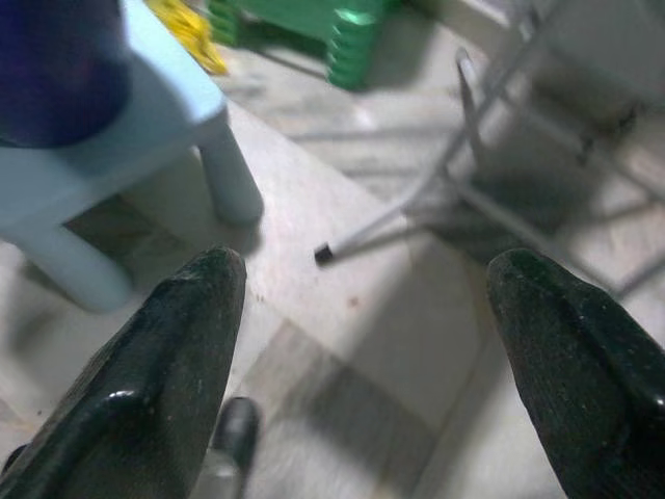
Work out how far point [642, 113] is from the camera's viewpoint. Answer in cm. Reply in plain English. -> 89.9 centimeters.
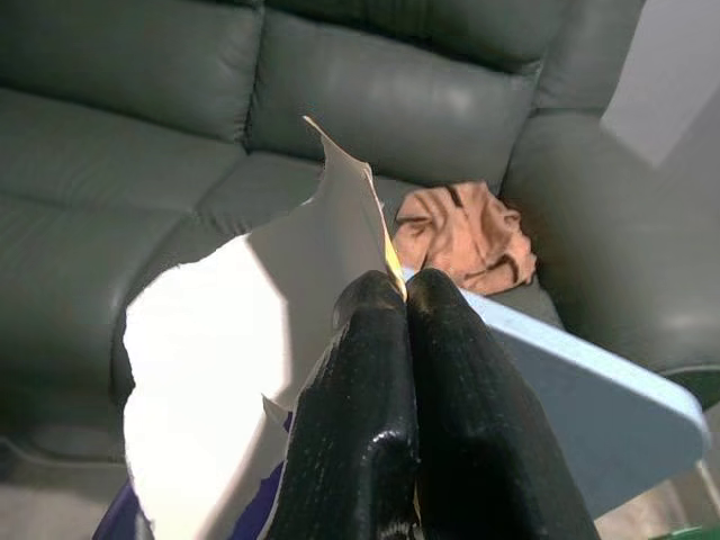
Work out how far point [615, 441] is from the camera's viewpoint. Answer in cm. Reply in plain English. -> 34.2 centimeters.
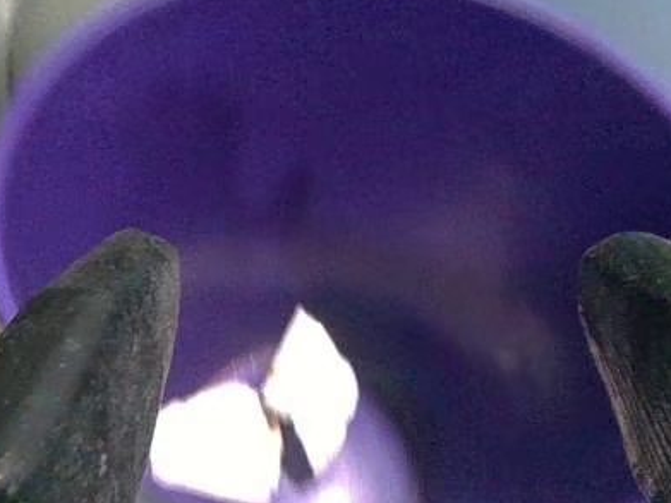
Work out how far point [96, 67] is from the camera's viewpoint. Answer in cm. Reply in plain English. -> 28.8 centimeters.
